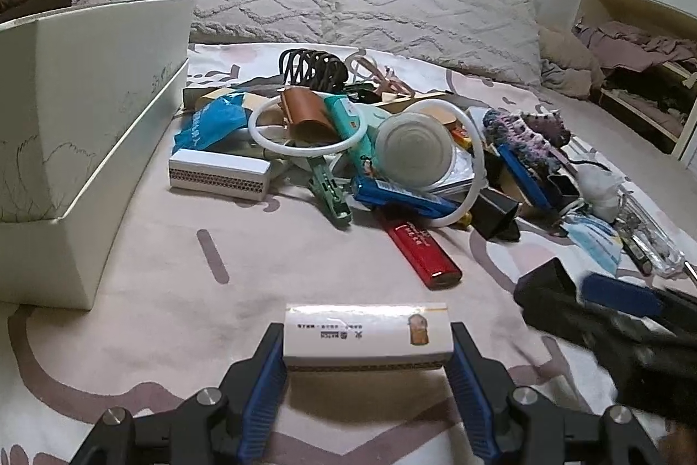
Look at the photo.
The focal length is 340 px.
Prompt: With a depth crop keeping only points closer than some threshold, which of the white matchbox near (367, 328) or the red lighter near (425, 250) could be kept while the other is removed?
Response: The white matchbox.

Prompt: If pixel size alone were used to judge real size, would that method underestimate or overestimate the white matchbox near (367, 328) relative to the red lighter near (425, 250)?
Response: Overestimate.

